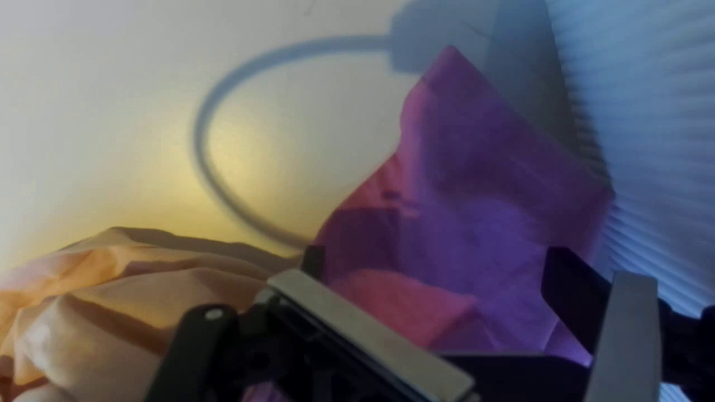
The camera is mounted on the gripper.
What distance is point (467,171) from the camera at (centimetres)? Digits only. 17.3
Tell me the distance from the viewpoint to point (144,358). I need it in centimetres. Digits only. 14.6
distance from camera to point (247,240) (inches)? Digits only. 7.9
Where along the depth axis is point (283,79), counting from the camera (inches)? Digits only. 7.3
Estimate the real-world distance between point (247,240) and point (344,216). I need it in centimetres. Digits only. 5.0
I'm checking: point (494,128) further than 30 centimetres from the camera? nope
